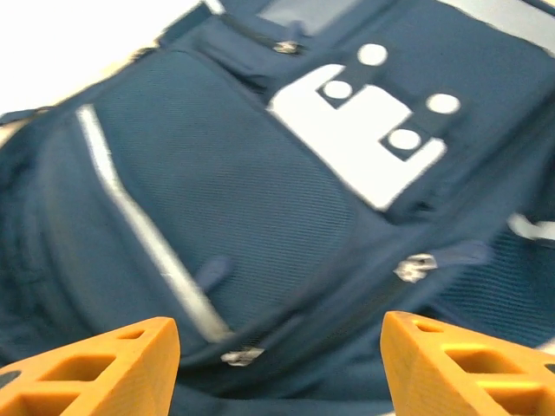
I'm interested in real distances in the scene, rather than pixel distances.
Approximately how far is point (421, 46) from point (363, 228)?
140mm

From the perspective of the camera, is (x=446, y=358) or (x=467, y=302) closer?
(x=446, y=358)

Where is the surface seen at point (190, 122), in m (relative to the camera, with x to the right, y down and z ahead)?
(-0.060, -0.061, 0.241)

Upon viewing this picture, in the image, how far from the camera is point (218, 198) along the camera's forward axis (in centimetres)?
20.6

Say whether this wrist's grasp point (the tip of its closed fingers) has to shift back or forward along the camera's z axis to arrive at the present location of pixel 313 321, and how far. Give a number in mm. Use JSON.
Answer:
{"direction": "forward", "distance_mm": 84}

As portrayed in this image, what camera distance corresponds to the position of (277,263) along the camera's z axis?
7.21 inches

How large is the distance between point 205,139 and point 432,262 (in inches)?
6.28

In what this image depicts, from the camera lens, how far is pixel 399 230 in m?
0.190

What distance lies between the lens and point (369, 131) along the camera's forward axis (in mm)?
213

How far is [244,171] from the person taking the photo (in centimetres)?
21.1

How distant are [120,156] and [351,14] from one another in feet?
0.683

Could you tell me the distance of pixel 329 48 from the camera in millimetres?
254

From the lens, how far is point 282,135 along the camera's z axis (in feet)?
0.716

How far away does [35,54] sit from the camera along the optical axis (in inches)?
15.84

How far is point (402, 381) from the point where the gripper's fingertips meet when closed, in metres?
0.032

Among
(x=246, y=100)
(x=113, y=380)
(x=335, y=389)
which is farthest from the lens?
(x=246, y=100)

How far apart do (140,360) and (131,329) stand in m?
0.014

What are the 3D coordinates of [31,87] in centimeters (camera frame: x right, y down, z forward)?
(-29.4, -14.5, 40.7)

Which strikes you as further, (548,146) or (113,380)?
(548,146)

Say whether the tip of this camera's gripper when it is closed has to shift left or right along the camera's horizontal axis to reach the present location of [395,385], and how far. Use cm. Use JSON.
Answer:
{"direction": "right", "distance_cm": 2.9}

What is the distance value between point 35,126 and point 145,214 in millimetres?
158

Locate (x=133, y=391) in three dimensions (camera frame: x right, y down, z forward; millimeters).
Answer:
(-28, 37, 68)

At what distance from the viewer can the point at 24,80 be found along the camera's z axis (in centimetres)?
41.2

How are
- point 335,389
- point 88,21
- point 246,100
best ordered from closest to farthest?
point 335,389
point 246,100
point 88,21

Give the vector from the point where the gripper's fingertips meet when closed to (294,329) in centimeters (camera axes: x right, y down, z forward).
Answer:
(0.8, 2.8, 8.3)

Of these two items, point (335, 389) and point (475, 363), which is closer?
point (475, 363)

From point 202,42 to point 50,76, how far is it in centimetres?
24.9
